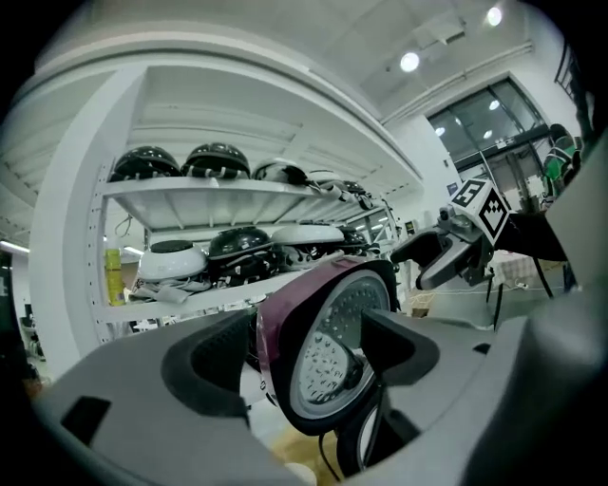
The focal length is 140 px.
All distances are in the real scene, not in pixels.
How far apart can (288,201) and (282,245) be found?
0.289 m

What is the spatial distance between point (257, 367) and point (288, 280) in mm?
440

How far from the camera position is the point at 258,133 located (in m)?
1.304

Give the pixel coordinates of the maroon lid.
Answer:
(328,343)

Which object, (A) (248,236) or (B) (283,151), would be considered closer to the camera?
(A) (248,236)

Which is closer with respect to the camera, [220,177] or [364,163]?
[220,177]

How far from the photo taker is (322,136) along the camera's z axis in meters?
1.289

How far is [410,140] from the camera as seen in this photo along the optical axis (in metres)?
3.171

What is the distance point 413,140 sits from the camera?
10.222ft

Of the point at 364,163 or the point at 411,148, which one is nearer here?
the point at 364,163

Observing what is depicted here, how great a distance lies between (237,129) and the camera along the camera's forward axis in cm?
117.0

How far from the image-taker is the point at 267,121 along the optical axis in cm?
118.6

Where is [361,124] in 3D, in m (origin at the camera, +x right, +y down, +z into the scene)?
(0.643, -1.346, 1.335)

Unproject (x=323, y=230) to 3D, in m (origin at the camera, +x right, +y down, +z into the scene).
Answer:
(0.086, -0.052, 0.695)

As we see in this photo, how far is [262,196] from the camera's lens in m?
0.692

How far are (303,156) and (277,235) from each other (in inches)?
63.12

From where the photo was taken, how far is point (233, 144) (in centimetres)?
134.5

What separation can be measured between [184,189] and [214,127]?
1216mm
